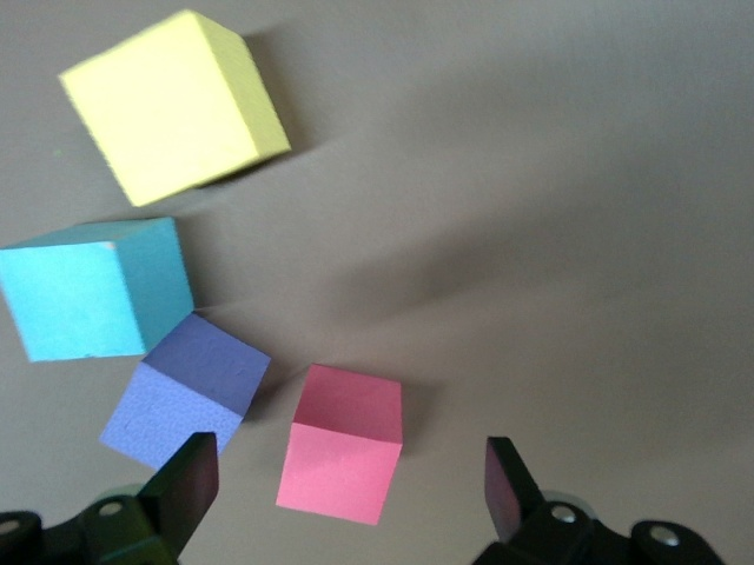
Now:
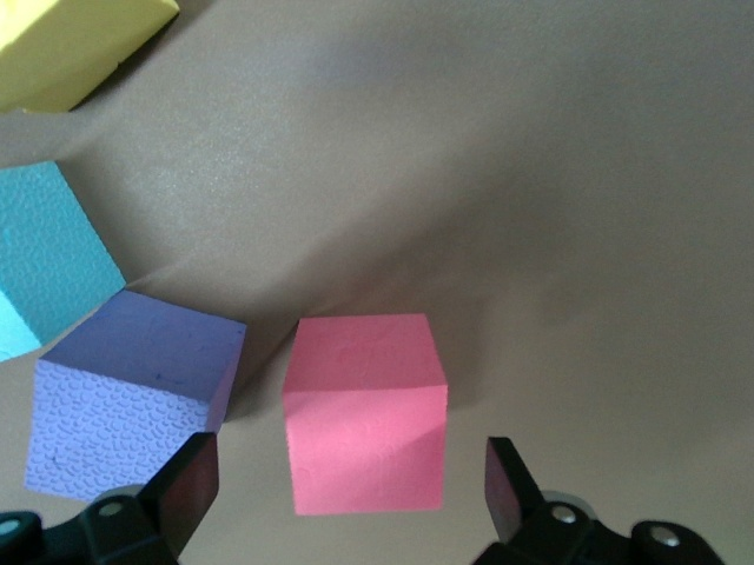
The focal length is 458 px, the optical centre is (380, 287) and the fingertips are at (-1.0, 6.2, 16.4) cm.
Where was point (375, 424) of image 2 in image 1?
[348, 458]
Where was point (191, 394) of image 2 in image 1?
[232, 408]
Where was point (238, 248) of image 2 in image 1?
[280, 304]
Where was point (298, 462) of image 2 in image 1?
[288, 470]
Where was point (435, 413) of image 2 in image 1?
[389, 460]
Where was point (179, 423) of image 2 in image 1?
[219, 425]
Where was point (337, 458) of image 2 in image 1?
[315, 474]
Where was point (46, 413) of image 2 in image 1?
[133, 396]
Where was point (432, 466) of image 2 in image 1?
[378, 495]
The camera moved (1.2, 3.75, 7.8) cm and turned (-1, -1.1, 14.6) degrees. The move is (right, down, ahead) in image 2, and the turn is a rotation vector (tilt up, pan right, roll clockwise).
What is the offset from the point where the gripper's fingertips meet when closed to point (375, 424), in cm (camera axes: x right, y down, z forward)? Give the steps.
In image 1: (348, 458)
Lens distortion: small, but the parallax is too slight for a reliable depth
Depth ≈ 16.7 cm
Right of the camera = (x − centre x) × depth / focal length = (375 − 380) × 16.7 / 458 = -0.2 cm
Down from the camera = (y − centre y) × depth / focal length = (424 − 287) × 16.7 / 458 = 5.0 cm
From the fingertips = (right, down, depth) − fingertips = (-0.2, 5.0, 16.7) − (-1.0, 6.2, 16.4) = (0.8, -1.2, 0.3) cm
Would closing now pinch that exact spot? maybe
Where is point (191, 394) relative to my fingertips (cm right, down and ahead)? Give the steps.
In image 1: (232, 408)
Lens distortion: small
Without the rotation = (232, 408) rotated by (1, 1.1, -14.6) degrees = (276, 431)
Disparity in x = 276 − 191 = 85 px
Pixels from centre = 276 − 380 = -104 px
Depth = (focal length × move right − pixels from centre × move ahead) / disparity = (458 × 1.2 − (-104) × 7.8) / 85 = (549.6 − (-811.2)) / 85 = 1360.8 / 85 = 16.0 cm
Right of the camera = (x − centre x) × depth / focal length = (191 − 380) × 16.0 / 458 = -6.6 cm
Down from the camera = (y − centre y) × depth / focal length = (394 − 287) × 16.0 / 458 = 3.7 cm
From the fingertips = (right, down, depth) − fingertips = (-6.6, 3.7, 16.0) − (-1.0, 6.2, 16.4) = (-5.6, -2.5, -0.4) cm
Would closing now pinch that exact spot? no
